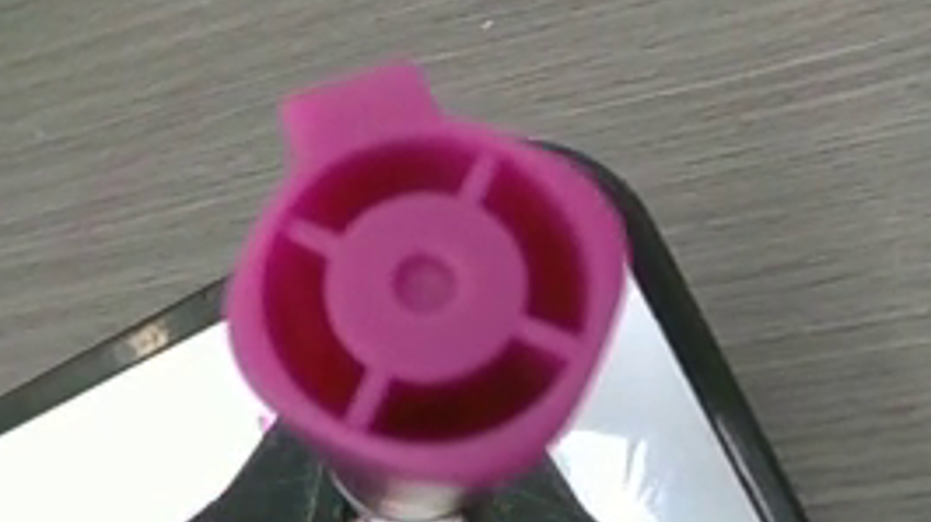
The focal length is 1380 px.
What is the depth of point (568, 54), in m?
0.35
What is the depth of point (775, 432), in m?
0.30
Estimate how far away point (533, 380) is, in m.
0.06
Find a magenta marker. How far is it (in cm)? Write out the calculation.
Position in the image: (425, 289)
Edges: (265, 214), (579, 405)
Size in the image = sqrt((579 - 265)^2 + (405 - 214)^2) = 368 px
Real size ≈ 1.7 cm
Depth = focal length * real size / size in the image = 1380 * 1.7 / 368 = 6.4 cm
